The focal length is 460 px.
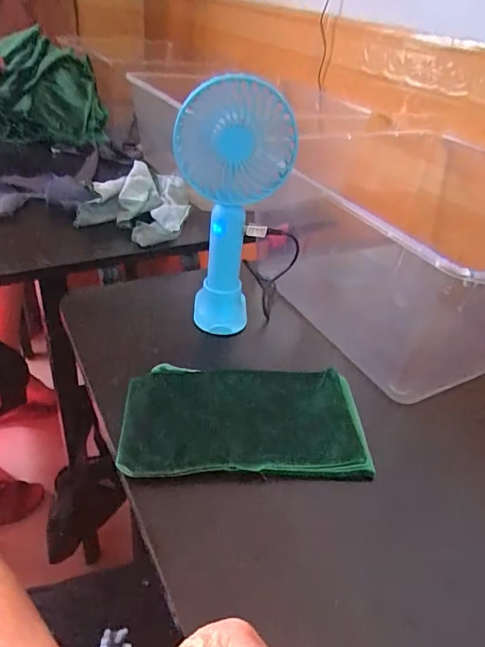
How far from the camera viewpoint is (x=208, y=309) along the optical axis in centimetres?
47.1

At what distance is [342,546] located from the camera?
327 millimetres

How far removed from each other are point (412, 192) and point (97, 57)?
655mm

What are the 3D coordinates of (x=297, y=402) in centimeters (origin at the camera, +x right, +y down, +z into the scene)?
(4.5, 6.4, 37.0)

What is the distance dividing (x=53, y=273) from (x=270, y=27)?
23.95 inches

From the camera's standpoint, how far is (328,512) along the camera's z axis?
13.14 inches

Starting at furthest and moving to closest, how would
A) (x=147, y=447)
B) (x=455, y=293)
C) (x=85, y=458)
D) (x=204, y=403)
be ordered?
(x=85, y=458) > (x=455, y=293) > (x=204, y=403) > (x=147, y=447)

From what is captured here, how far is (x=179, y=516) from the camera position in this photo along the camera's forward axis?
322mm

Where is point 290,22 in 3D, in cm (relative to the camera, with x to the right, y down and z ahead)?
(7.4, -46.5, 71.0)

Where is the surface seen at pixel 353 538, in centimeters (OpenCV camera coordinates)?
(7.9, 15.3, 32.7)

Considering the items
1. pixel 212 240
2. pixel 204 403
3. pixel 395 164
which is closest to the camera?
pixel 204 403

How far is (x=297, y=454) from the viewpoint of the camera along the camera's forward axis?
32.8cm

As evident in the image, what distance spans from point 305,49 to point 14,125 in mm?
551

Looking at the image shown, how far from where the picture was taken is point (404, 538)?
0.324 meters

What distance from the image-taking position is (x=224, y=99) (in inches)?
14.15

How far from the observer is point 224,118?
0.376 m

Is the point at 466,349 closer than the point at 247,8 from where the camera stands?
Yes

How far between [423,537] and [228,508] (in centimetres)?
13.8

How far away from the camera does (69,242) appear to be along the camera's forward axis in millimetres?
599

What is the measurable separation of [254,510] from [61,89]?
2.713 ft

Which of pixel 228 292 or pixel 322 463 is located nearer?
pixel 322 463

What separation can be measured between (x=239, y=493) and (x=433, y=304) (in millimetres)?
334

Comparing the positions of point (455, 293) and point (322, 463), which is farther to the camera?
point (455, 293)
